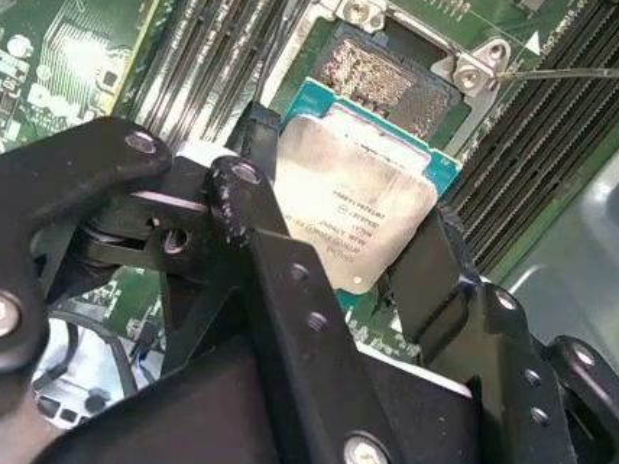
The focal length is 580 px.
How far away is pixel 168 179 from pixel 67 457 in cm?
6.1

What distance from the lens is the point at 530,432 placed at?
0.274 feet

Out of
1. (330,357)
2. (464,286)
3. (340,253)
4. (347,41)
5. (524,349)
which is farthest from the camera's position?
(347,41)

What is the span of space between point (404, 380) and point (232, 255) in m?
0.034

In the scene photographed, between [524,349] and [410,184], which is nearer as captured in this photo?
[524,349]

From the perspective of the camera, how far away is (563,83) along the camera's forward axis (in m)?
0.205

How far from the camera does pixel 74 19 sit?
199 millimetres

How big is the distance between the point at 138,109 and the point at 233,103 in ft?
0.116

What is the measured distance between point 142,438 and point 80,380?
0.870 ft

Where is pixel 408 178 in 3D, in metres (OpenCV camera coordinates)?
(0.025, -0.013, 0.144)

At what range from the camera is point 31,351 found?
0.202ft

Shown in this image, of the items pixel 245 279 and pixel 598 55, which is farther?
pixel 598 55

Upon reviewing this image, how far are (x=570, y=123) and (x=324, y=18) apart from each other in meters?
0.099

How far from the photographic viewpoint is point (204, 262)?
0.109 meters

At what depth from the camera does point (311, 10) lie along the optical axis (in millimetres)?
195

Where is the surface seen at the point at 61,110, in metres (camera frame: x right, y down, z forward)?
(-0.094, -0.046, 0.215)

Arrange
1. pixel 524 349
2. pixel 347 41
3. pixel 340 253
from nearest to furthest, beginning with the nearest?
pixel 524 349 < pixel 340 253 < pixel 347 41

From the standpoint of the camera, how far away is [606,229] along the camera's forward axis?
0.212 meters

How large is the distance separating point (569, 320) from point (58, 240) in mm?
181

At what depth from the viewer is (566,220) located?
9.13 inches

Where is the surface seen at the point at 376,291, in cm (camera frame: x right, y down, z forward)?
(3.0, 2.6, 25.3)

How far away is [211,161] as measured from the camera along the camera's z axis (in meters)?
0.117

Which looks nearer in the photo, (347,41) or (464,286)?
(464,286)
